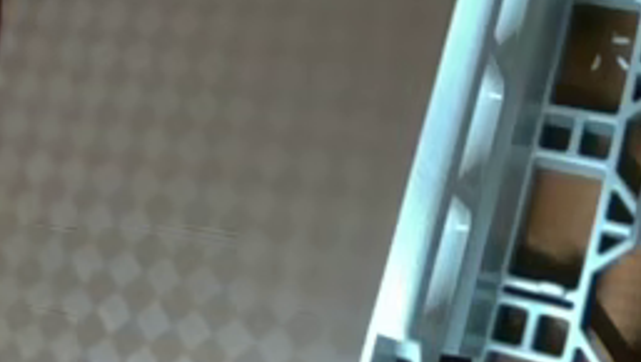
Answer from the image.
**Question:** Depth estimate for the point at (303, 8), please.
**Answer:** 331 millimeters

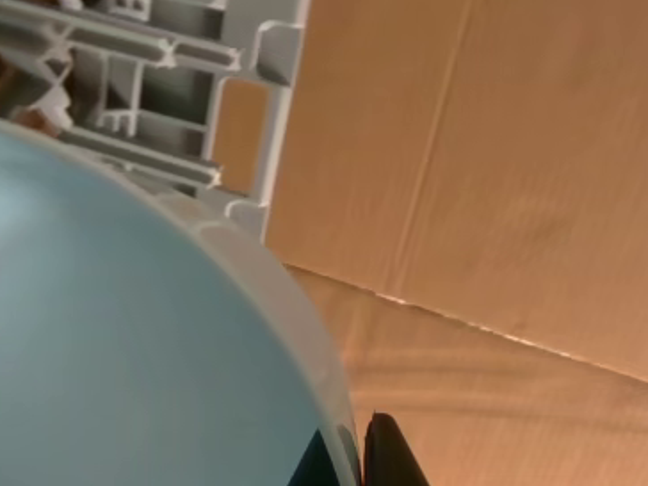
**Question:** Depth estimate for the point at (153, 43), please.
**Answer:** 199 millimeters

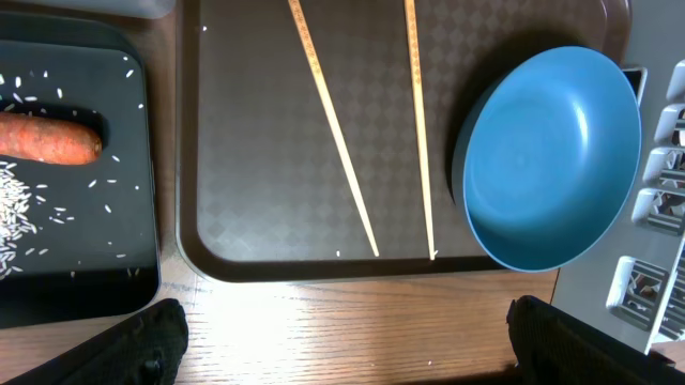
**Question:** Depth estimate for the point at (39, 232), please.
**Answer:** 242 millimeters

